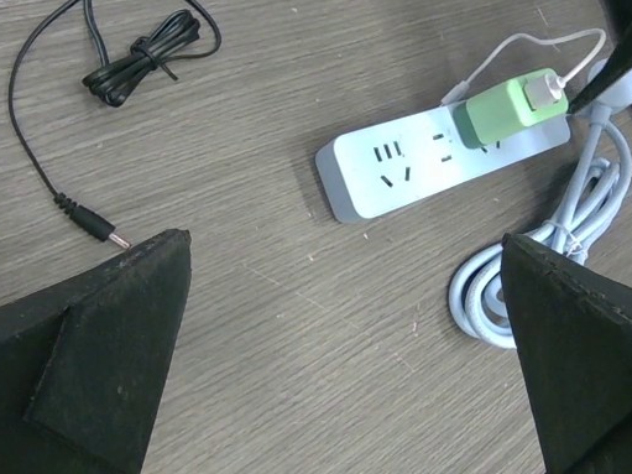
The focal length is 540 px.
1. To carry something from the socket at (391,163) over to the green adapter, which direction in the camera image does the arm travel, left or right?
Right
2. In the camera view, does sliding the socket toward the green adapter mean moving it right or left?
Right
